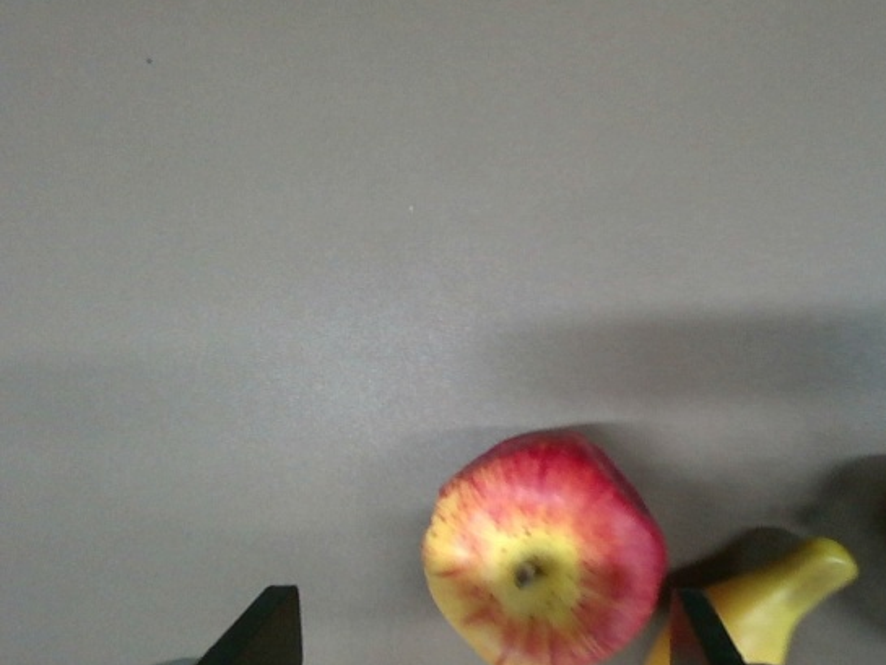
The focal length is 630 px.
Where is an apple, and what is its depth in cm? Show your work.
Position in the image: (543, 548)
Endpoints: (468, 464), (617, 650)
Size in pixels = sqrt((617 - 468)**2 + (650 - 464)**2) = 238 px
True size ~ 6.5 cm
Depth = focal length * true size / size in pixels = 630 * 6.5 / 238 = 17.2 cm
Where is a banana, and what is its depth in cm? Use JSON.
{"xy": [760, 605], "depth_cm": 19.6}
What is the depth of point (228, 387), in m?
0.240
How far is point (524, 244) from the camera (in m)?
0.226
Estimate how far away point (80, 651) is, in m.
0.250
